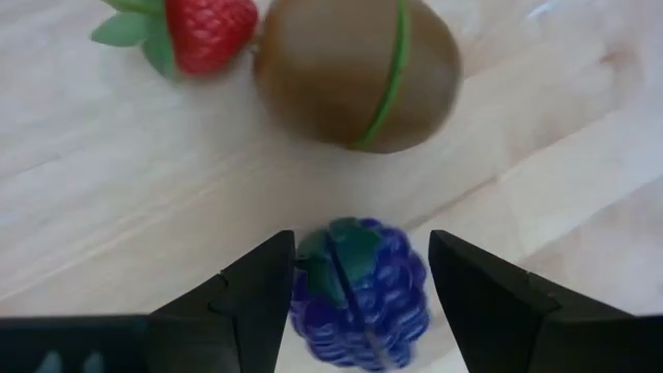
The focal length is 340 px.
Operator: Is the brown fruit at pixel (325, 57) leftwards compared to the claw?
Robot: Yes.
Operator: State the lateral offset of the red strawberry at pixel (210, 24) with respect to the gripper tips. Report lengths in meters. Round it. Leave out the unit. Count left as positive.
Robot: +0.04
